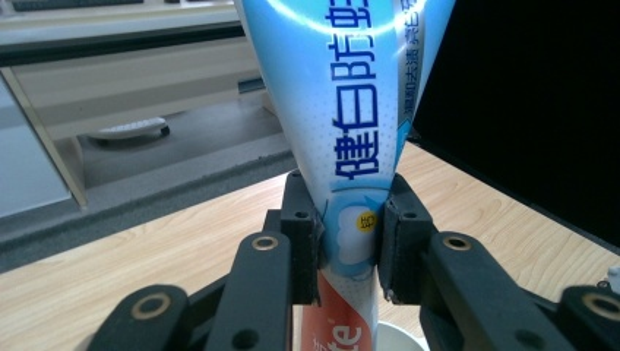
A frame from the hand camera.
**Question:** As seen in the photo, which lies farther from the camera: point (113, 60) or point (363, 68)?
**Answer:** Point (113, 60)

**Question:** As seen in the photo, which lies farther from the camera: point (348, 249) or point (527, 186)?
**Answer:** Point (527, 186)

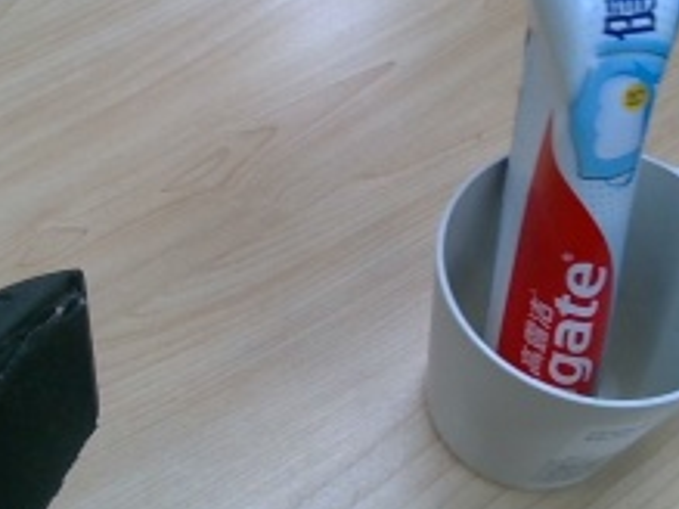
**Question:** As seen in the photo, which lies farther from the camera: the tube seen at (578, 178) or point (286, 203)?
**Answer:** Point (286, 203)

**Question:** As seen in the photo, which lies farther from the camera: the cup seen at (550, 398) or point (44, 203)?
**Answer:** Point (44, 203)

